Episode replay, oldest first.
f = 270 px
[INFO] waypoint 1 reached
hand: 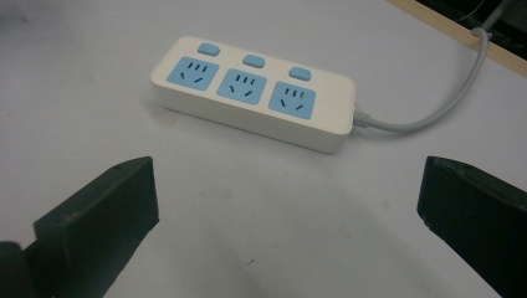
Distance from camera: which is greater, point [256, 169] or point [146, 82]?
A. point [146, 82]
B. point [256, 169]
A
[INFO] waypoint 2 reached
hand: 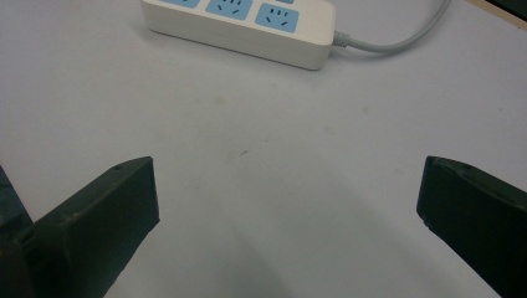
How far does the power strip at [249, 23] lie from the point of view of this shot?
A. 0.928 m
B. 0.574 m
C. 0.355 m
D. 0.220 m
D
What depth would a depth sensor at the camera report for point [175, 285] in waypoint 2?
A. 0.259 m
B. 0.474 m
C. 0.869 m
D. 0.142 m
D
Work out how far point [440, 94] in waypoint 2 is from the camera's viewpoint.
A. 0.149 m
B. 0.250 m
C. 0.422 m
B
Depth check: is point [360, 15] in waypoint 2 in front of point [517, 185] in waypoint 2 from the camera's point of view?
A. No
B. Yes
A
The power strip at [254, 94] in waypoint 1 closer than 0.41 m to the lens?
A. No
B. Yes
B
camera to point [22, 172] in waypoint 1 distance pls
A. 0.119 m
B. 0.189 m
B
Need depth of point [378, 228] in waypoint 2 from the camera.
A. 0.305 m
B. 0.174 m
B
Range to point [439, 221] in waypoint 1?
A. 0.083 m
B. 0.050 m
A
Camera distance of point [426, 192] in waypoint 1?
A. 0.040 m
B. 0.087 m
B
